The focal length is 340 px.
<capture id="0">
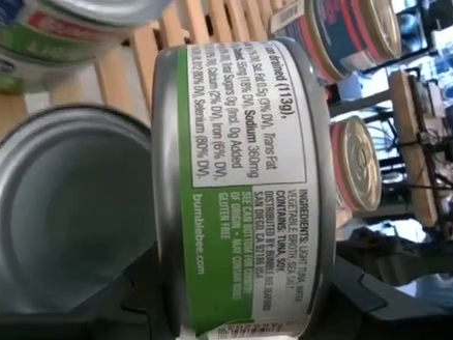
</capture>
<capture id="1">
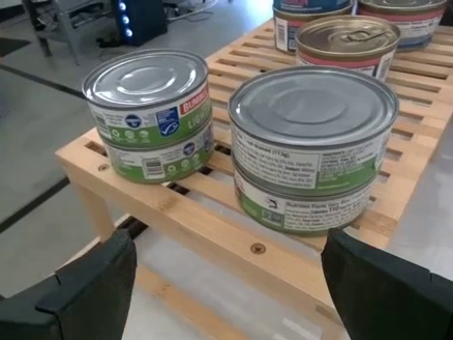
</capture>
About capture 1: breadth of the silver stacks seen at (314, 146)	7.5 cm.
